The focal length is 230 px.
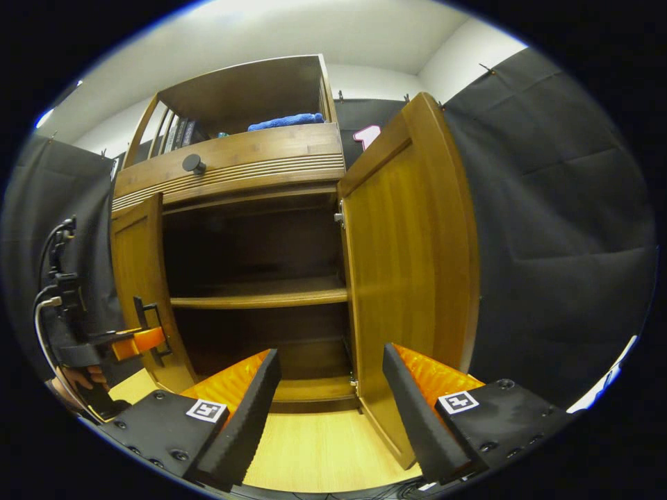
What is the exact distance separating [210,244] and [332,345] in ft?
2.102

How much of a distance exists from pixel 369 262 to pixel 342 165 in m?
0.231

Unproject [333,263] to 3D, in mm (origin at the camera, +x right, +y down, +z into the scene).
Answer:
(2, 55, 801)

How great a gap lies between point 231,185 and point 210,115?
67.5cm

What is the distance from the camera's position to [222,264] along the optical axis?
0.774m

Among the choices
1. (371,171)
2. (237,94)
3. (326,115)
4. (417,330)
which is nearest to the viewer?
(417,330)

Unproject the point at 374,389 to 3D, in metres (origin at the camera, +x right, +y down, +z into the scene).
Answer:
(0.074, 0.265, 0.304)

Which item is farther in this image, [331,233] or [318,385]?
[331,233]

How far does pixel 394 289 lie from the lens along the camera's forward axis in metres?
0.226

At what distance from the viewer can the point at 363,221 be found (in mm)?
306

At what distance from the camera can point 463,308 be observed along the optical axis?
12.0 cm

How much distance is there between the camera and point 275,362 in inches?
4.77

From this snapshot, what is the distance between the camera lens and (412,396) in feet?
0.242

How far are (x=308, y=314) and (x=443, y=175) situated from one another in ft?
2.512

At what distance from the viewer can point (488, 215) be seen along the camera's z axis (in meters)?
0.862

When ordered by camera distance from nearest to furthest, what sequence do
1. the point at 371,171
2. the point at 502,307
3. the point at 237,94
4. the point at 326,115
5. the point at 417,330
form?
the point at 417,330
the point at 371,171
the point at 326,115
the point at 237,94
the point at 502,307

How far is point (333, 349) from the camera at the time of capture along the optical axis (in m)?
0.731

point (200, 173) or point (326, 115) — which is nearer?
point (200, 173)

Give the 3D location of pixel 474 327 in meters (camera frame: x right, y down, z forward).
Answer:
(0.094, 0.057, 0.117)

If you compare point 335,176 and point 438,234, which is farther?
point 335,176

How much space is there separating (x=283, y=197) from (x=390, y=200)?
0.868ft

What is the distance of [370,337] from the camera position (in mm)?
319

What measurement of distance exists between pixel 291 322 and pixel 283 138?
27.56 inches
